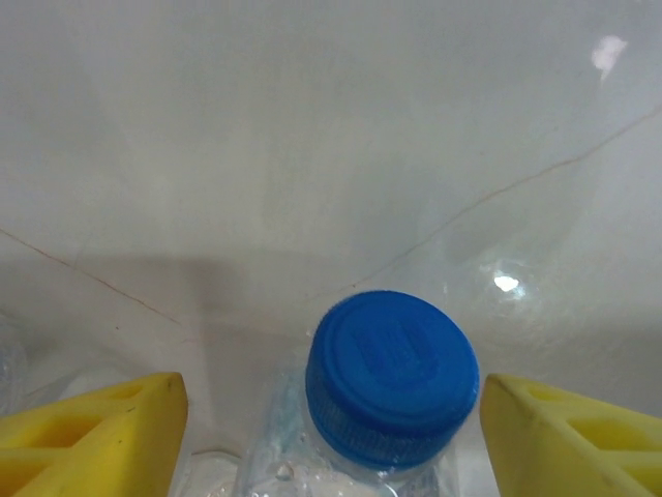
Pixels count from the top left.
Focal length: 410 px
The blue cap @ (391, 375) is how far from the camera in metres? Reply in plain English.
From the viewpoint of this photo, the blue cap @ (391, 375) is 0.069 meters away.
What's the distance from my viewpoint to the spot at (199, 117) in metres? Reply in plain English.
From the viewpoint of this photo, the spot at (199, 117) is 0.081 meters away.
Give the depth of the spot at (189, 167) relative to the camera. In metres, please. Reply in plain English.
In camera coordinates, the spot at (189, 167) has a depth of 0.090 meters.
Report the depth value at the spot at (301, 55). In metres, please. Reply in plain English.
The distance between the lens and the spot at (301, 55) is 0.070 meters.
